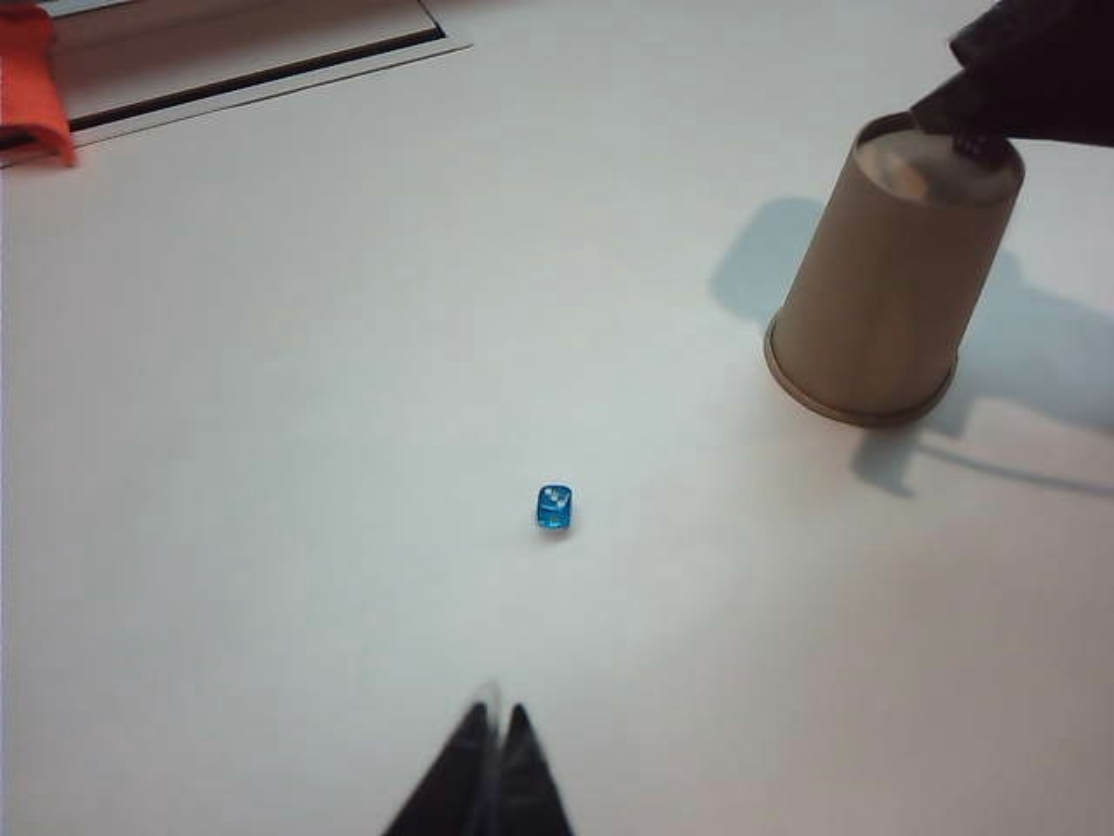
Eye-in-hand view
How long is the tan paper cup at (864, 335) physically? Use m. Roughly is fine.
approximately 0.11 m

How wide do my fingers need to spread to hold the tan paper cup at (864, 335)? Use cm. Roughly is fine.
approximately 6 cm

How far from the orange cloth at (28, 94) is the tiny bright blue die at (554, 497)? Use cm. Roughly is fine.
approximately 36 cm

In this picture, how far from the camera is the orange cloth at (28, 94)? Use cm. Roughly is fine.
approximately 41 cm

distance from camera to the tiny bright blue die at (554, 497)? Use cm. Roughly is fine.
approximately 27 cm

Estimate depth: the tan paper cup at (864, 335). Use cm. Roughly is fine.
approximately 28 cm

